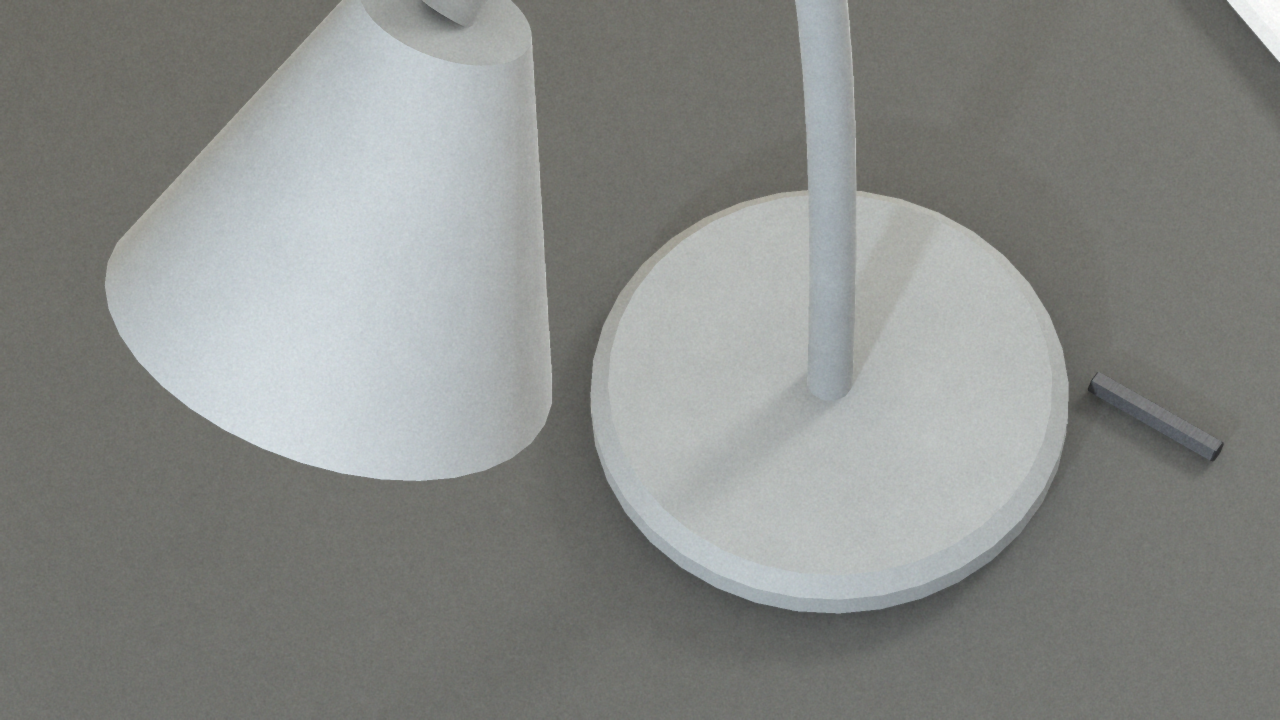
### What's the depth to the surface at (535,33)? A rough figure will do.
It's roughly 1.7 meters from the lens.

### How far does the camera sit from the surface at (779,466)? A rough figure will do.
Somewhere near 1.6 meters.

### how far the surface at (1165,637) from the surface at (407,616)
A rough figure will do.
Looks like 0.2 meters.

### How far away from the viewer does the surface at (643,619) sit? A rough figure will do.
1.6 meters from the camera.

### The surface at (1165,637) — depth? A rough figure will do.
Around 1.6 meters.

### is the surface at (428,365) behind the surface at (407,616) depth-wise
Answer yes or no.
no

